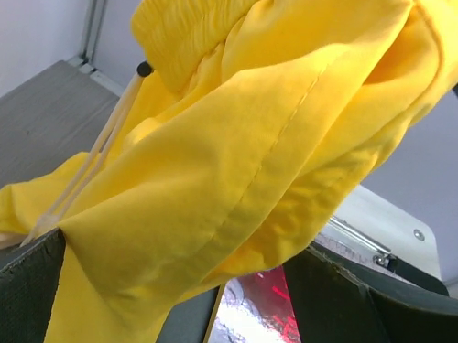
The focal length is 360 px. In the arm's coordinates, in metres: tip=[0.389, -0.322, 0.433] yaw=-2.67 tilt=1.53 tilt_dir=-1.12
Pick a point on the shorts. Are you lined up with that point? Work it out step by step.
Shorts: pixel (256, 152)
Spot straight below the gripper: (175, 235)
Offset right in the image ≈ -0.001 m
Offset up in the image ≈ -0.013 m (measured parallel to the ground, though from here the point appears above the landing spot)
Image right, in the arm's axes = (cos(yaw), sin(yaw)) = (cos(-2.67), sin(-2.67)) = (-0.891, -0.454)
Image up, in the arm's axes = (-sin(yaw), cos(yaw)) = (0.454, -0.891)
Move = offset right * image right + offset up * image up = -0.001 * (-0.891, -0.454) + (-0.013) * (0.454, -0.891) = (-0.005, 0.012) m
Target = tip + move = (0.389, -0.322) + (-0.005, 0.012) = (0.384, -0.310) m
Distance to move = sqrt((-0.005)^2 + 0.012^2) = 0.013 m
Lined up (within 0.02 m)? 0.013 < 0.02, so yes
